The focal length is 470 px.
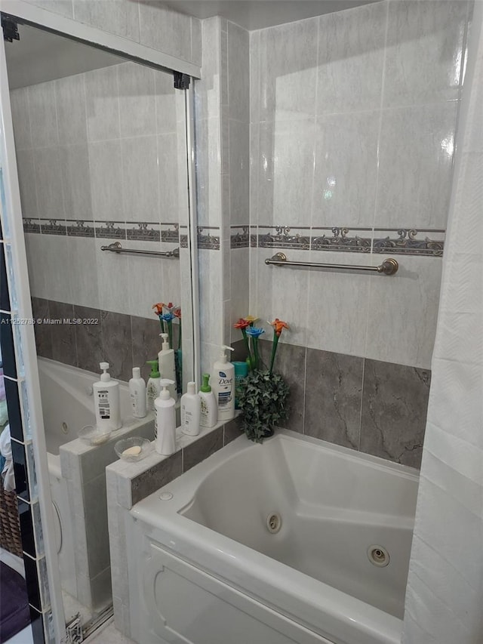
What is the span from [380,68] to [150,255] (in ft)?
3.51

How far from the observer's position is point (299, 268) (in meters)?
1.97

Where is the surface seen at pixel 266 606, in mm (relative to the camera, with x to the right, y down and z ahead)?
(69, 795, 1313)

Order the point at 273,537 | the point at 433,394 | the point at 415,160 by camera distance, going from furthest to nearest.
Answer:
the point at 273,537, the point at 415,160, the point at 433,394

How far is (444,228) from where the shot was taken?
162 cm

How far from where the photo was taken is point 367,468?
1.90 meters

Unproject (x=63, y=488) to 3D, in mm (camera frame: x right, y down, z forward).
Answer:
(-602, 560, 1584)

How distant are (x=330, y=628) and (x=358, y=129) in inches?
63.1

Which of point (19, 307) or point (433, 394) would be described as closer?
point (433, 394)

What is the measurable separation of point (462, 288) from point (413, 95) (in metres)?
1.07

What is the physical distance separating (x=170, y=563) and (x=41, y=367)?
0.75m

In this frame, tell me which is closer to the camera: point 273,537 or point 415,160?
point 415,160

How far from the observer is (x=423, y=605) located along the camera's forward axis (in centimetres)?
95

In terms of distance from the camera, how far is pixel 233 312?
2.06 m

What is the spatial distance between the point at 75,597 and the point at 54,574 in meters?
0.24

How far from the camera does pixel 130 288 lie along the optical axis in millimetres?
1764

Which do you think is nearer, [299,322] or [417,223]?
[417,223]

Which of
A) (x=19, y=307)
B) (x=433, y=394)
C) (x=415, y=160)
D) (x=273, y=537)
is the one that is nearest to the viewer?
(x=433, y=394)

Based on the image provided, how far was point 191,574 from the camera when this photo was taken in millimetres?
1460

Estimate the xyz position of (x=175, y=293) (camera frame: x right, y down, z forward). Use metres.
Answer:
(-0.27, -0.12, 1.92)

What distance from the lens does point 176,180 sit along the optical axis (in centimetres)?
186

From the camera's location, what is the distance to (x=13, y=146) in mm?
1241

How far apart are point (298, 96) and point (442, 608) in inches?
68.4
